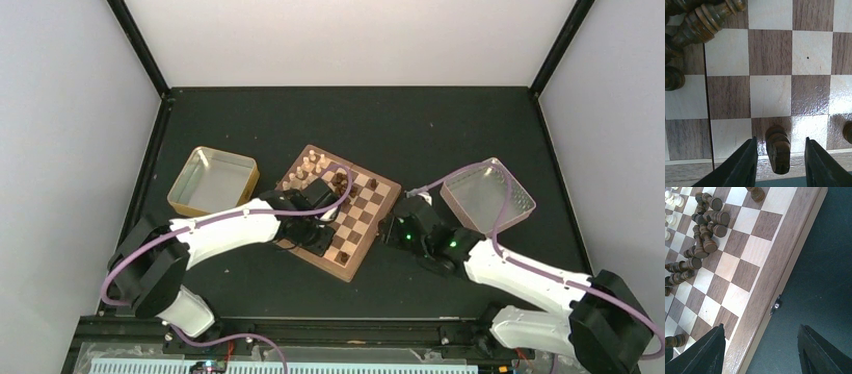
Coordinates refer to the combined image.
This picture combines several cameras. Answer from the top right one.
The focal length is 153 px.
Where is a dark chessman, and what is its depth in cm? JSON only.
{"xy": [777, 148], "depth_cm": 9.4}
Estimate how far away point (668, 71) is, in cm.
9.0
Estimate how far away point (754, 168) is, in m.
0.09
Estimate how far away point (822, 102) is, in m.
0.12
